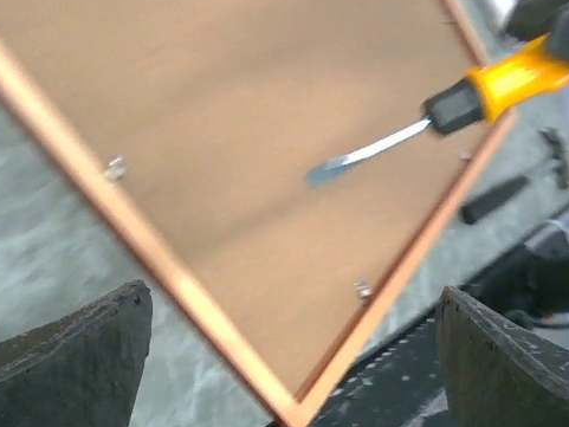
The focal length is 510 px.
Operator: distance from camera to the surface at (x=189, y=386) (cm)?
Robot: Roughly 31.2 cm from the viewpoint.
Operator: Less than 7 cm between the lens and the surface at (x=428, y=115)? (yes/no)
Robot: No
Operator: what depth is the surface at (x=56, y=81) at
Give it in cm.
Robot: 29.2 cm.
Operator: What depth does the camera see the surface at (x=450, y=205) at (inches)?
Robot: The camera is 18.2 in from the surface at (x=450, y=205).
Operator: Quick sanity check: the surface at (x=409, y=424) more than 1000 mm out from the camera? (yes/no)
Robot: No
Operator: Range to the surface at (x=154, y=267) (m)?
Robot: Approximately 0.296 m.
